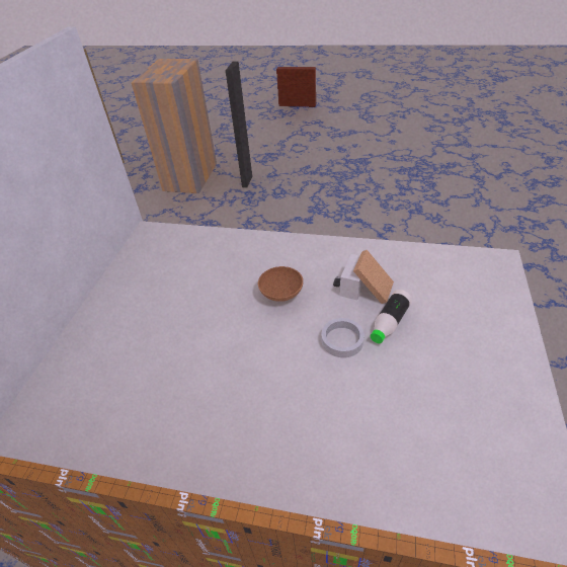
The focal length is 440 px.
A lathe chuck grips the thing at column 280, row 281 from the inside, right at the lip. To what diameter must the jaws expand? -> 107 mm
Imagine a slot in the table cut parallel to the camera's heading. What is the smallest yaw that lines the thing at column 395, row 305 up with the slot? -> 37°
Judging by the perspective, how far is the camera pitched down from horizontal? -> 44°
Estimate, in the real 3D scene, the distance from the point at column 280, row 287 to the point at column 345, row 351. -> 267 mm
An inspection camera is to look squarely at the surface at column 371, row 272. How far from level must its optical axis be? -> 41°
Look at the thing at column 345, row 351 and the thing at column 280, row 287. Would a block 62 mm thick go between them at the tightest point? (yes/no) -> yes
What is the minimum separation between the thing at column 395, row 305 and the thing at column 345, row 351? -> 13 mm
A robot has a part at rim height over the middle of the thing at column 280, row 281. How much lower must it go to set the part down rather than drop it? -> 37 mm
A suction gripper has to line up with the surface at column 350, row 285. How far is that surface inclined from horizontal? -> 89°
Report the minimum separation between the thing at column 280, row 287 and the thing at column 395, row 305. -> 193 mm
